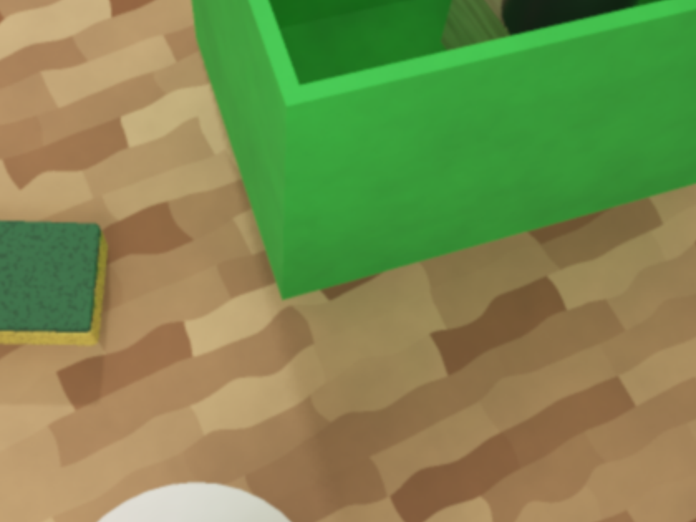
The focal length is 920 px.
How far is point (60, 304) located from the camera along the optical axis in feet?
1.750

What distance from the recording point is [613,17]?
40.5 cm

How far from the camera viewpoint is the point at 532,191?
546 mm

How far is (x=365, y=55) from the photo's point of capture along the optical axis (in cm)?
64.9

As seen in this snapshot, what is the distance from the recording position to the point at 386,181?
1.536 ft

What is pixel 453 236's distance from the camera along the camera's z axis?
1.872 feet

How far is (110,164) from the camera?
1.981 feet

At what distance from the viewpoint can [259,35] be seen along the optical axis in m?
0.391

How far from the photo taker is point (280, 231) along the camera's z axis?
1.618ft
